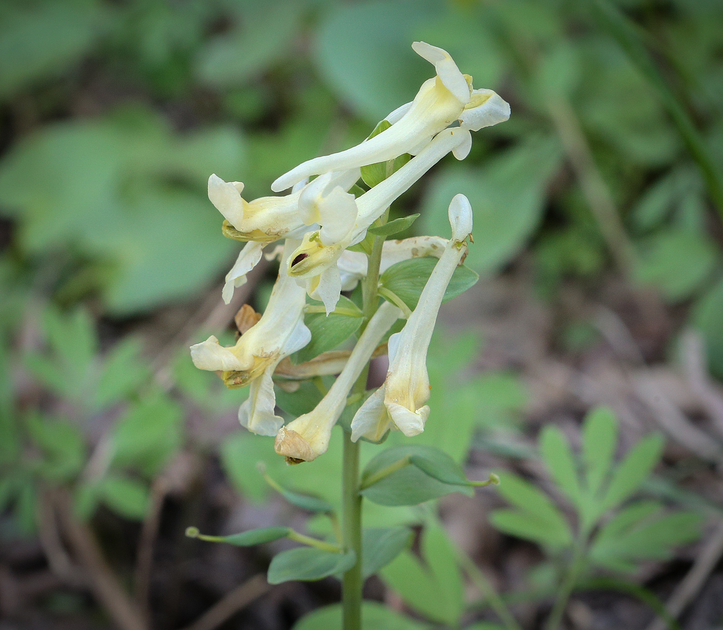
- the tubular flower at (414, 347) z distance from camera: 9.5 cm
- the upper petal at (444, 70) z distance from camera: 9.2 cm
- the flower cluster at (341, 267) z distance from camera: 10.2 cm
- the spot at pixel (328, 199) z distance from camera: 8.7 cm
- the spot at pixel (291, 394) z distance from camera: 10.5 cm
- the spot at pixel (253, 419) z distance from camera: 9.6 cm
